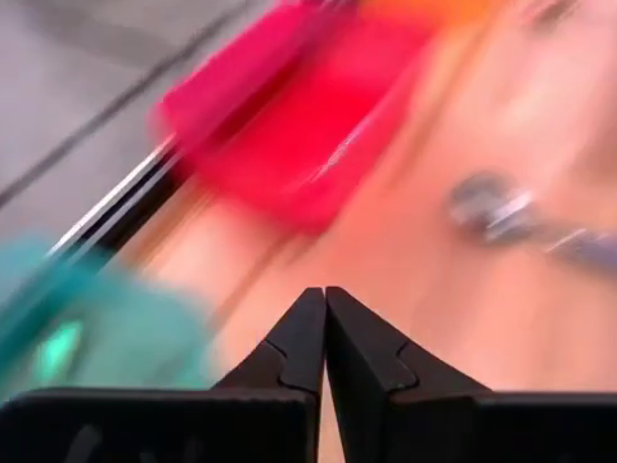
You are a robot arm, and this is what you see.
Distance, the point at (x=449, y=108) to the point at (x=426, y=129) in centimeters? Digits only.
3.3
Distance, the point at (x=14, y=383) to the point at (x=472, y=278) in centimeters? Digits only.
26.5
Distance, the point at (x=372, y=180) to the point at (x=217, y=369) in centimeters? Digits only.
16.6
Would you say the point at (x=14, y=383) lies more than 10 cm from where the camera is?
yes
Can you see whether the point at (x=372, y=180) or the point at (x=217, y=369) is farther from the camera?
point at (x=372, y=180)
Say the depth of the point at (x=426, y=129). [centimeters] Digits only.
33.2
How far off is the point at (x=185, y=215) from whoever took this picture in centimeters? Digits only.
29.1
